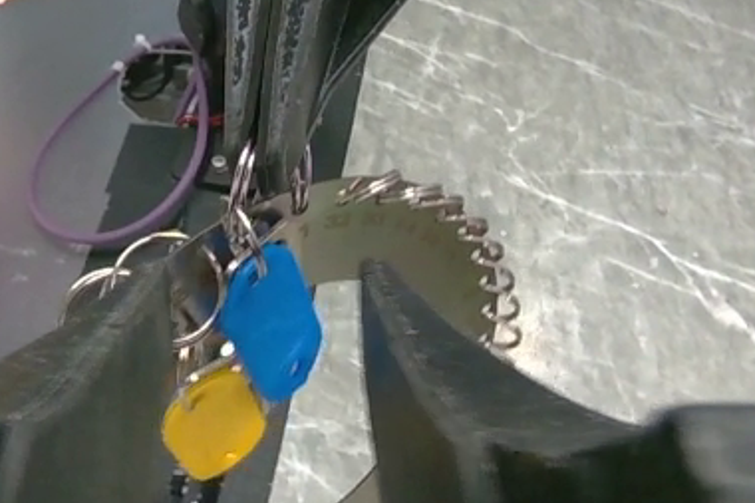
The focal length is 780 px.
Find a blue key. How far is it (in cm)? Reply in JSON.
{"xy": [269, 321], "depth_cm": 15.9}
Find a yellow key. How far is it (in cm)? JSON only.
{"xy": [211, 424], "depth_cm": 16.6}
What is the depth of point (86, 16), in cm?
68.0
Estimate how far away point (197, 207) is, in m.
0.554
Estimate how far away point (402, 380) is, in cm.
9.0
